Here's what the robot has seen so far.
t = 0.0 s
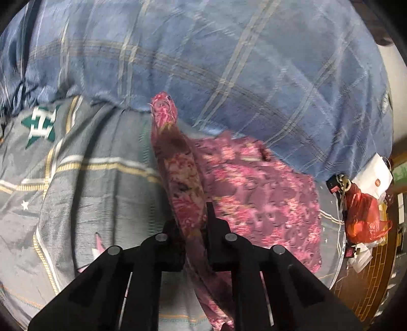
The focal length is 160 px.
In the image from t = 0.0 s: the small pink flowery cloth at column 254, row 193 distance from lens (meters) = 0.225
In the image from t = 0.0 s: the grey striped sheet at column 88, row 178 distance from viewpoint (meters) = 0.160
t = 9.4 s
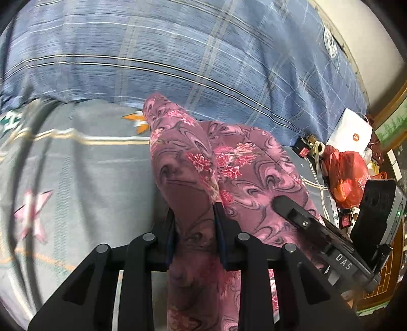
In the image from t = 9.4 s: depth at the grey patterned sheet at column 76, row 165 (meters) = 0.176
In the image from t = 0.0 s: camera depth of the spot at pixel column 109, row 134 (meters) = 0.191
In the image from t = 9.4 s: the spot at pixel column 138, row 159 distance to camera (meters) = 0.226
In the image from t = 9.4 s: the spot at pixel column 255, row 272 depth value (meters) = 0.054
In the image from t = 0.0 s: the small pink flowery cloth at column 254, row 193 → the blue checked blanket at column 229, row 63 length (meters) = 0.192
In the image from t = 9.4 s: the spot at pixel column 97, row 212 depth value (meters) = 0.166
